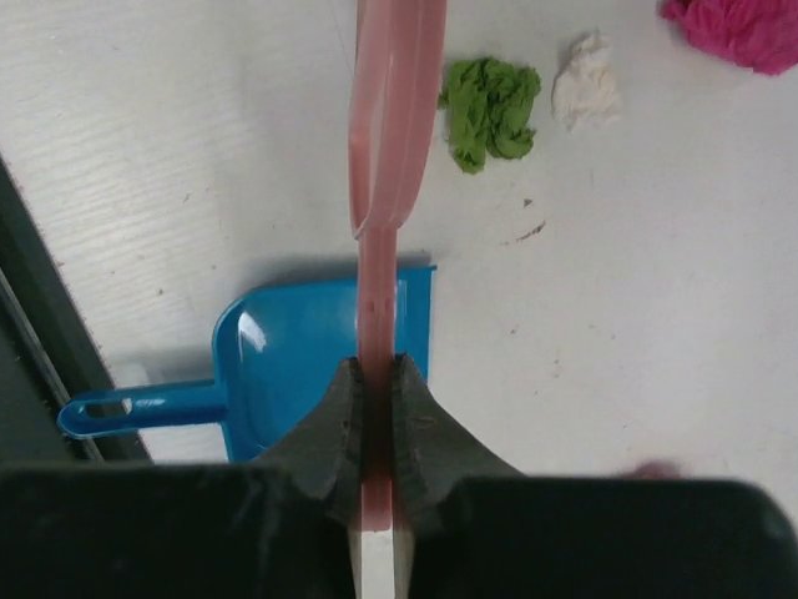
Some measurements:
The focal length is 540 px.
1. Depth reading at the blue dustpan at <283, 340> (millimetres)? Digits only.
282
2. Any idea how wide the thin handle at <172, 404> is (millimetres)? Digits only.
21
3. The thin handle at <172, 404> — how long is it (millimetres)? Digits only.
77
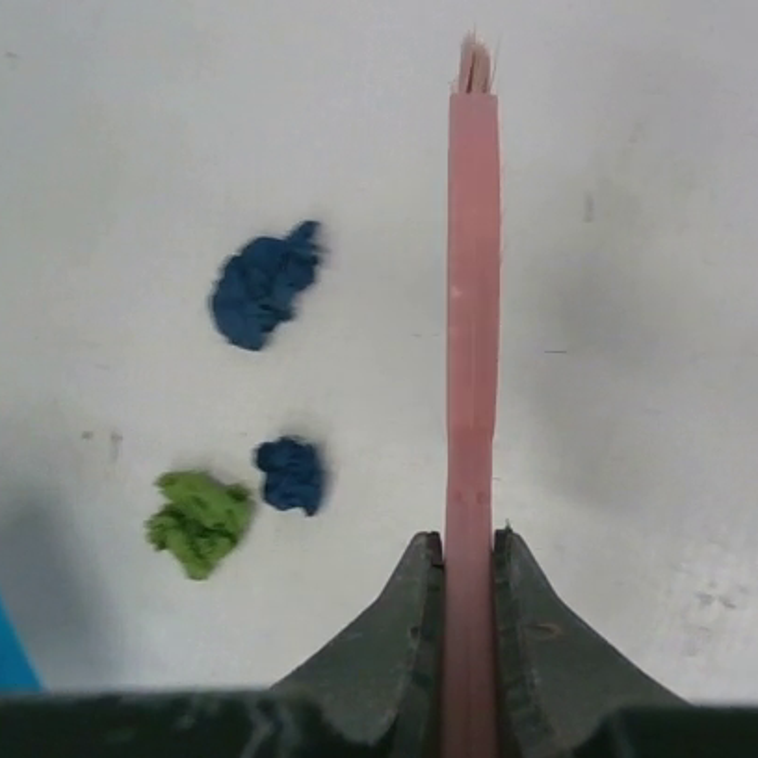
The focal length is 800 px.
4. Depth reading at the green scrap at <196, 528> (millimetres)? Digits only.
392
5. Any idea how wide the green scrap at <196, 528> is (millimetres)? Digits only.
44
6. The dark blue scrap at <266, 274> — how long is it (millimetres)? Digits only.
68
